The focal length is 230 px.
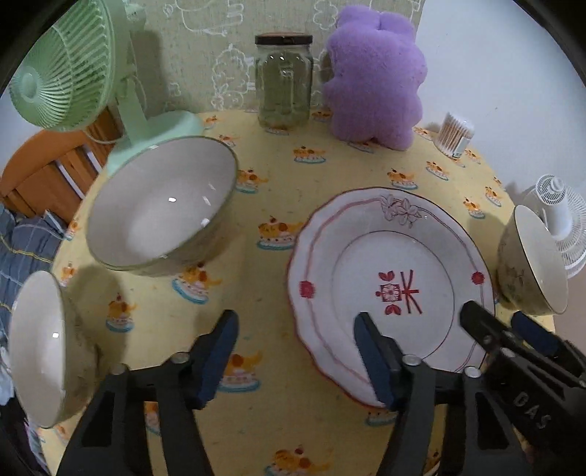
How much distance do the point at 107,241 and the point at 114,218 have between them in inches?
1.06

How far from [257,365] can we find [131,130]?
0.34 m

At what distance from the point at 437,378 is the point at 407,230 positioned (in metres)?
0.15

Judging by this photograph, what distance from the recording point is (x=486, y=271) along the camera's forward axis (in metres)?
0.15

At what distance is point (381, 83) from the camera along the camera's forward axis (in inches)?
7.65

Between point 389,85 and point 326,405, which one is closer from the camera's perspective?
point 326,405

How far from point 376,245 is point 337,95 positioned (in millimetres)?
197

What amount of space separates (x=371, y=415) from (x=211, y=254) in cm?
18.0

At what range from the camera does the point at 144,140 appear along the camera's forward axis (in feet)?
0.79

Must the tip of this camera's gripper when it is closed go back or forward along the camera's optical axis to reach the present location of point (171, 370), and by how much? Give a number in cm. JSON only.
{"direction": "back", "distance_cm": 6.6}

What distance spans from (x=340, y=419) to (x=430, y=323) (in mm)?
102

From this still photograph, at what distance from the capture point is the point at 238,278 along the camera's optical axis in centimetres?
17.3

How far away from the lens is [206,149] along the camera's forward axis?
15.7cm

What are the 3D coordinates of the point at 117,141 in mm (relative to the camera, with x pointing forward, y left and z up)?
(253, 300, 193)

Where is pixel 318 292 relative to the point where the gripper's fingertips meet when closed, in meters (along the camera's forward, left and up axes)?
(0.017, -0.015, 0.011)

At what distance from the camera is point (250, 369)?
14.0 cm

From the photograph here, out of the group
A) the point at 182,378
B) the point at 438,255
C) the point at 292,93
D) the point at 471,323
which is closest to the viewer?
the point at 182,378

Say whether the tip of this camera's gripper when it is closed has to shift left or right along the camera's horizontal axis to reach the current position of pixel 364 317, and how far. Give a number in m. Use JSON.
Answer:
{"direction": "right", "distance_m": 0.033}

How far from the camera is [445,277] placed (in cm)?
17.1

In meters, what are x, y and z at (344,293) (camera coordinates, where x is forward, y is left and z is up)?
(0.163, -0.036, -0.028)

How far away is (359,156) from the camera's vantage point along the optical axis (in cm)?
25.5

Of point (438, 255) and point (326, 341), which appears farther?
point (438, 255)

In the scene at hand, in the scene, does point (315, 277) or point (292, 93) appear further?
point (292, 93)

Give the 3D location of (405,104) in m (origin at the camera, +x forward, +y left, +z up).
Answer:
(0.206, -0.136, 0.186)

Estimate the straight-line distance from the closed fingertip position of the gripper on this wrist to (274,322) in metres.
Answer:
0.03

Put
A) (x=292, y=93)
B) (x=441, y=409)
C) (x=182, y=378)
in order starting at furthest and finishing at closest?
(x=292, y=93), (x=441, y=409), (x=182, y=378)

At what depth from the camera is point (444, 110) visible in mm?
290
